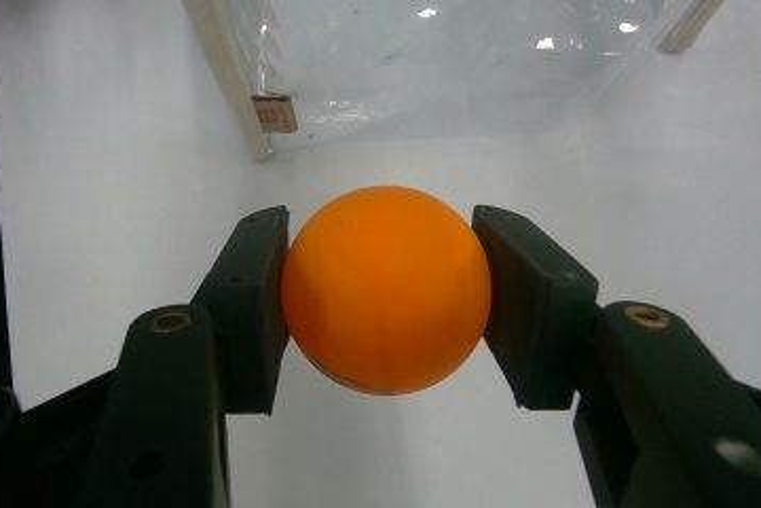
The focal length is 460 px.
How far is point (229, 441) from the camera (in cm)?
24.4
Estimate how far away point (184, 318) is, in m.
0.074
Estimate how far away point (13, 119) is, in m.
0.282
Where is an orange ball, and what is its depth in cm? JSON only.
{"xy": [387, 284], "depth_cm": 8.4}
